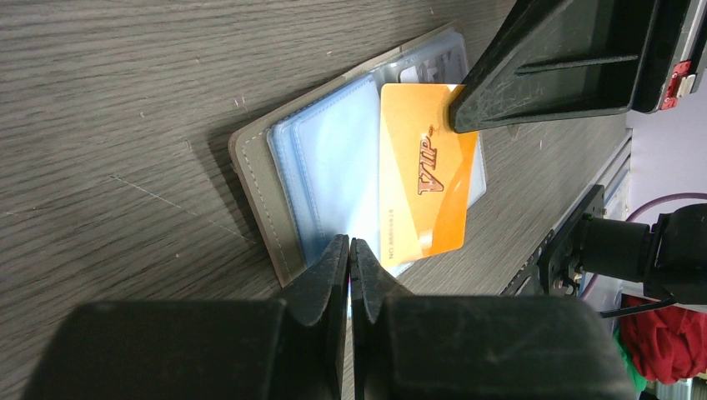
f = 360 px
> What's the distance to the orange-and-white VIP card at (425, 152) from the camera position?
The depth is 0.170 metres.
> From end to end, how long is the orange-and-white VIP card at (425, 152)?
0.084 metres, roughly.
